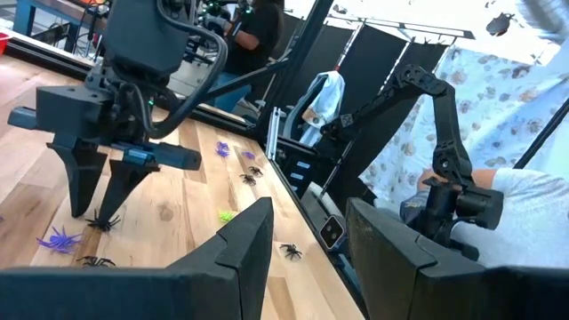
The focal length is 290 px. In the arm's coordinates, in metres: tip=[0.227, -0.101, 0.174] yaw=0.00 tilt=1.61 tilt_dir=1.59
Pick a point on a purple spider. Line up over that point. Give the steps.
Purple spider: pixel (62, 243)
Going straight down, the gripper lands: below the picture
Gap right in the picture: about -0.155 m
Gap up in the picture: about 0.135 m
Picture right, in the arm's axes = (cos(yaw), sin(yaw)) = (cos(0.00), sin(0.00)) = (1.000, 0.000)
Picture up, in the arm's axes = (-sin(yaw), cos(yaw)) = (0.000, 1.000)
Move = gap right * picture right + gap up * picture up = -0.155 * (1.000, 0.000) + 0.135 * (0.000, 1.000) = (-0.155, 0.135) m
Target = tip + move = (0.227, -0.101) + (-0.155, 0.135) = (0.072, 0.034) m
Distance to move = sqrt((-0.155)^2 + 0.135^2) = 0.206 m
Already lined up (within 0.02 m)? 0.206 >= 0.02, so no
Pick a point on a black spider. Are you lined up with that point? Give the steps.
Black spider: pixel (293, 252)
Going straight down, the gripper lands: below the picture
Gap right in the picture: about 0.091 m
Gap up in the picture: about 0.272 m
Picture right, in the arm's axes = (cos(yaw), sin(yaw)) = (cos(0.00), sin(0.00)) = (1.000, 0.000)
Picture up, in the arm's axes = (-sin(yaw), cos(yaw)) = (0.000, 1.000)
Move = gap right * picture right + gap up * picture up = 0.091 * (1.000, 0.000) + 0.272 * (0.000, 1.000) = (0.091, 0.272) m
Target = tip + move = (0.227, -0.101) + (0.091, 0.272) = (0.318, 0.171) m
Distance to move = sqrt(0.091^2 + 0.272^2) = 0.287 m
Lined up (within 0.02 m)? 0.287 >= 0.02, so no
